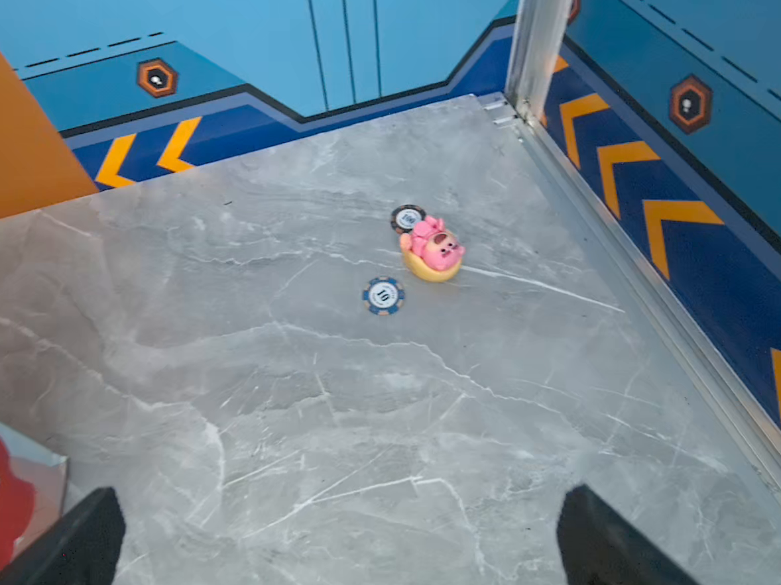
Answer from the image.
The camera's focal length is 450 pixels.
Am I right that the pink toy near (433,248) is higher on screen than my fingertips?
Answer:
Yes
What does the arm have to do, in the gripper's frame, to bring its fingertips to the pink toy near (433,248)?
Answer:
Right by 3.7 inches, down by 3.7 inches and forward by 12.4 inches
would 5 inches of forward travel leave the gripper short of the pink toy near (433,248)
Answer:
Yes
